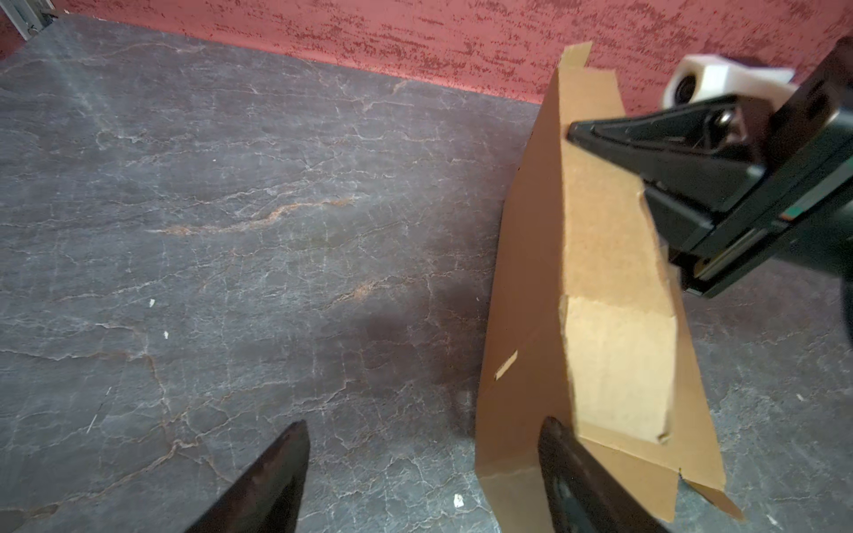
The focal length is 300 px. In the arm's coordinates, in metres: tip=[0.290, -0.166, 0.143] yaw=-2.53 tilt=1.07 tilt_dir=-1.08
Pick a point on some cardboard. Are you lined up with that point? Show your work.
Cardboard: pixel (591, 358)
Going straight down, the gripper lands at: (379, 463)
Gap right in the image ≈ 0.057 m
Gap up in the image ≈ 0.021 m
Image right, in the arm's axes = (cos(yaw), sin(yaw)) = (cos(-2.53), sin(-2.53)) = (-0.819, -0.574)
Image up, in the arm's axes = (-sin(yaw), cos(yaw)) = (0.574, -0.819)
Move = gap right · image right + gap up · image up = 0.057 · (-0.819, -0.574) + 0.021 · (0.574, -0.819) = (-0.035, -0.050) m
Target = tip + move = (0.290, -0.166) + (-0.035, -0.050) = (0.255, -0.216) m
Length of the move = √((-0.035)² + (-0.050)²) = 0.061 m
Lined up (within 0.02 m)? 0.061 ≥ 0.02, so no
